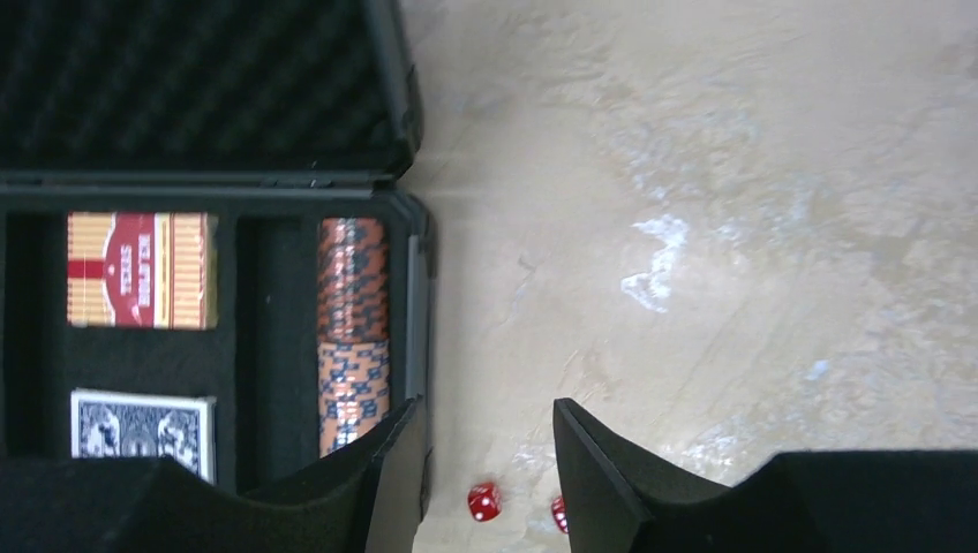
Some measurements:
The lateral shift required before the jaws line up with the case at 225,108 is 5.7 inches left.
From the end effector fingertips to the red die at 483,494 it is 7.8 inches.
Counting only the direction the gripper points, the case at 225,108 is ahead of the jaw tips by 7.2 inches.
